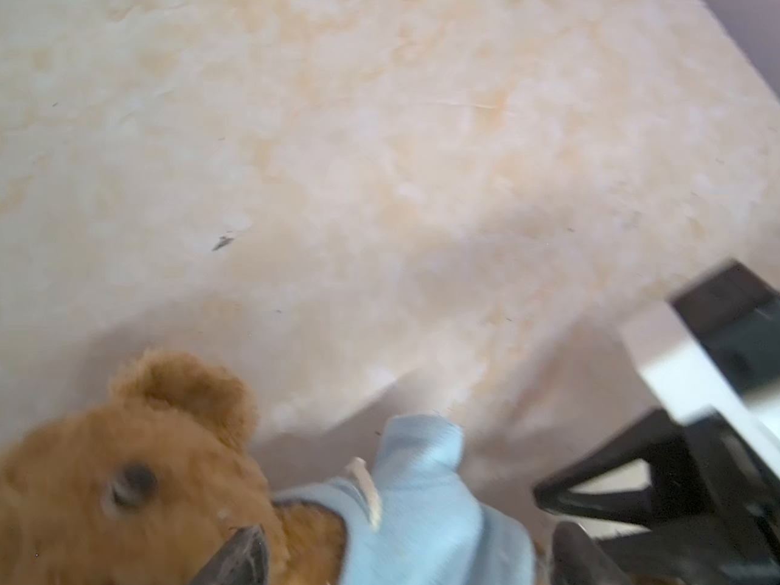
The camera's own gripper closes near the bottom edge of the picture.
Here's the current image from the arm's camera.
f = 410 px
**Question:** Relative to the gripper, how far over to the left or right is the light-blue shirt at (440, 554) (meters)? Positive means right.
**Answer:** +0.018

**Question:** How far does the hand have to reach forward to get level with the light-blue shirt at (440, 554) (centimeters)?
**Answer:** 6.0

